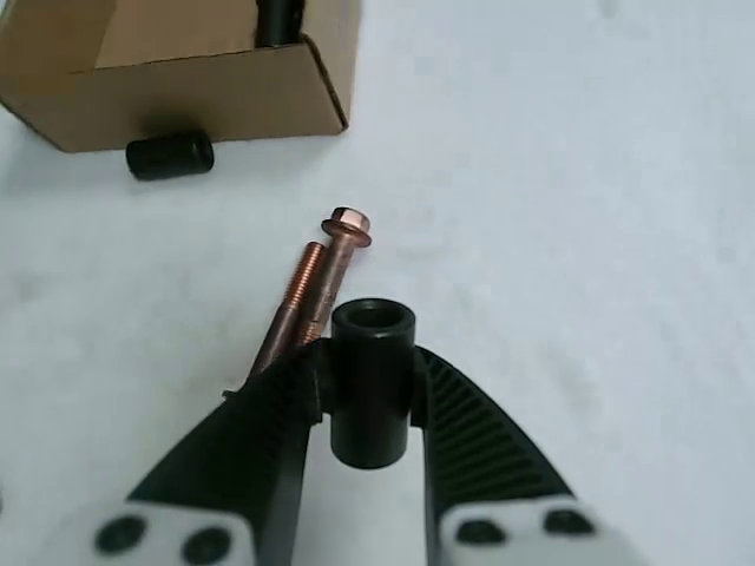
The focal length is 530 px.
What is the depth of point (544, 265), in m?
0.196
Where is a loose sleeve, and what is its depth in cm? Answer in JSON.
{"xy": [171, 156], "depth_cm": 23.8}
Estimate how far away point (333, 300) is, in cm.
20.4
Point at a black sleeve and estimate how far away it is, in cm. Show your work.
Location: (373, 353)
Opposite edges: (372, 468), (374, 299)
Apparent size = √((374 − 372)² + (468 − 299)²) = 169 px
Real size ≈ 4.3 cm
Depth = focal length × real size ÷ apparent size = 530 × 4.3 ÷ 169 = 13.5 cm
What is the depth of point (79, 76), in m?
0.223
